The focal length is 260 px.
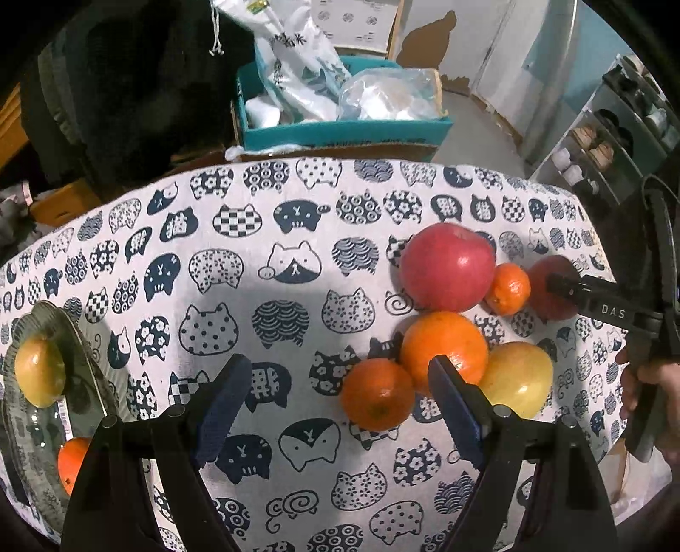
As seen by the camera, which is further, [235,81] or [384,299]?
[235,81]

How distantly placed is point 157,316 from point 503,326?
11.87 inches

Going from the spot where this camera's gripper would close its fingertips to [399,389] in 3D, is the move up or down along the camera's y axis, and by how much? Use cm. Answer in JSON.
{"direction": "down", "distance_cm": 2.5}

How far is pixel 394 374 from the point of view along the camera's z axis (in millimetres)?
145

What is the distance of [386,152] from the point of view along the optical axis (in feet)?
1.257

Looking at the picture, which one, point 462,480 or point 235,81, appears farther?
point 235,81

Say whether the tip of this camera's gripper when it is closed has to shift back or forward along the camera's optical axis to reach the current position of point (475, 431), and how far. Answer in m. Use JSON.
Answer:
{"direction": "back", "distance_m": 0.069}

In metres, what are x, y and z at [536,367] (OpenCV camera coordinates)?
(0.144, 0.059, 0.143)

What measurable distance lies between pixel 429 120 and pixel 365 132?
12.7 cm

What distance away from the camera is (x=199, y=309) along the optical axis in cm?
16.1

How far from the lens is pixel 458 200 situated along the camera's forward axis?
0.250m

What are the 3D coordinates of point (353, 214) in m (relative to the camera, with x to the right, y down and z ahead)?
(0.014, -0.064, 0.226)

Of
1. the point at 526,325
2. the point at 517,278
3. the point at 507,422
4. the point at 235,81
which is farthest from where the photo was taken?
the point at 235,81

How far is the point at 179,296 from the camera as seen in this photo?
0.526 feet

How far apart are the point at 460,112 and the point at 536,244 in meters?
1.323

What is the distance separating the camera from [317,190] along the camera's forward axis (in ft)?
0.730

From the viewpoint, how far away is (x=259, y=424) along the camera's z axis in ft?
0.474

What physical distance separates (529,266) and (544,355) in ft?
0.476

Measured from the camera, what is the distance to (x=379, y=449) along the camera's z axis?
0.160 metres

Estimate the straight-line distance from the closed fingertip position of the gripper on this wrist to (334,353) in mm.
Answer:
53

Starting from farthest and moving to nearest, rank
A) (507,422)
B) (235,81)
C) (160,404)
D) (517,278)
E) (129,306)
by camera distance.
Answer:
1. (235,81)
2. (517,278)
3. (129,306)
4. (160,404)
5. (507,422)

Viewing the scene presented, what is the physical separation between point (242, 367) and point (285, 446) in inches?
3.30

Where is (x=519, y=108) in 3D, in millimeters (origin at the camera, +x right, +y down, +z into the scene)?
(1077, -1062, 986)

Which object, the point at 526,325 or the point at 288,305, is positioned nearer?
the point at 288,305

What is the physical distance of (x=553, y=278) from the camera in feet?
0.584

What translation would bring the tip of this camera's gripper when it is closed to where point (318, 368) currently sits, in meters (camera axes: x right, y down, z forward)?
(-0.014, 0.022, 0.045)

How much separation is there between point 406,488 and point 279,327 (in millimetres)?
157
